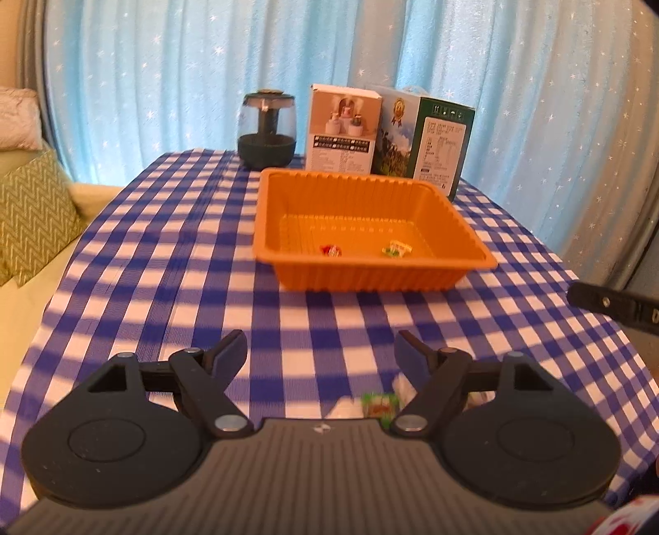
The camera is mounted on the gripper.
Give a pixel on a green-and-white wrapped candy, and its distance along the optical axis in inches. (Use 'NOT_FOUND' if it's out of view.) -> [380, 405], 8.7 inches
what is distance of point [150, 125] to the camera
Report lengths in inches. -> It's 33.9 inches away.
Find the real distance, not the image one, between the ribbed orange plastic tray at [474, 235] and point [558, 200]. Report lengths in inches. (Use 'NOT_FOUND' if it's out of view.) -> I get 32.3 inches.
What is the distance between the camera and point [510, 71]? Report lengths in inches. -> 25.9 inches.
